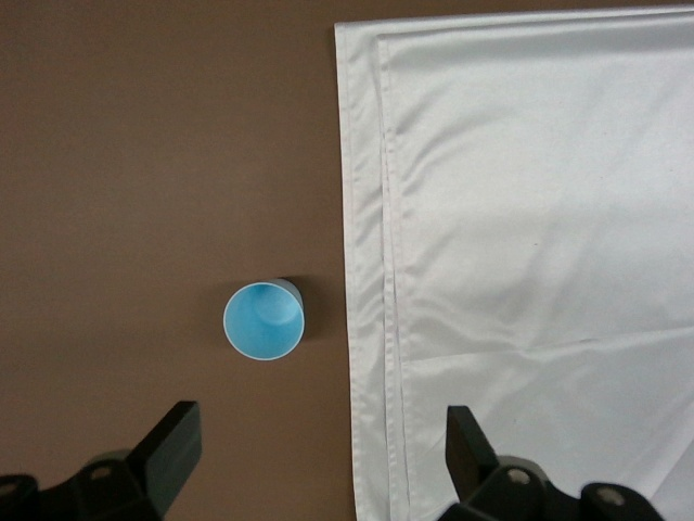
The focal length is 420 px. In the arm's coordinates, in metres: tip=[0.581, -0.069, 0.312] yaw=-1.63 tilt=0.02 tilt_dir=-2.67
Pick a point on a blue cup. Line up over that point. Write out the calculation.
Blue cup: pixel (264, 319)
Where the gripper would land: (338, 289)
Error right in the image ≈ -0.085 m
Error up in the image ≈ -0.032 m
Image right, in the arm's axes = (cos(yaw), sin(yaw)) = (cos(-1.63), sin(-1.63)) = (-0.059, -0.998)
Image up, in the arm's axes = (-sin(yaw), cos(yaw)) = (0.998, -0.059)
Move = error right × image right + error up × image up = -0.085 × (-0.059, -0.998) + (-0.032) × (0.998, -0.059) = (-0.027, 0.087) m
Target = tip + move = (0.581, -0.069) + (-0.027, 0.087) = (0.554, 0.018) m
Distance to move = √((-0.027)² + 0.087²) = 0.091 m
Lined up before the move (within 0.02 m)? 0.091 ≥ 0.02, so no
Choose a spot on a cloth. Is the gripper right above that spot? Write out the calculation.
Cloth: pixel (521, 249)
Where the gripper would land: (338, 289)
Error right in the image ≈ 0.208 m
Error up in the image ≈ 0.041 m
Image right, in the arm's axes = (cos(yaw), sin(yaw)) = (cos(-1.63), sin(-1.63)) = (-0.059, -0.998)
Image up, in the arm's axes = (-sin(yaw), cos(yaw)) = (0.998, -0.059)
Move = error right × image right + error up × image up = 0.208 × (-0.059, -0.998) + 0.041 × (0.998, -0.059) = (0.029, -0.210) m
Target = tip + move = (0.581, -0.069) + (0.029, -0.210) = (0.610, -0.279) m
Distance to move = √(0.029² + (-0.210)²) = 0.212 m
Lined up (within 0.02 m)? 0.212 ≥ 0.02, so no
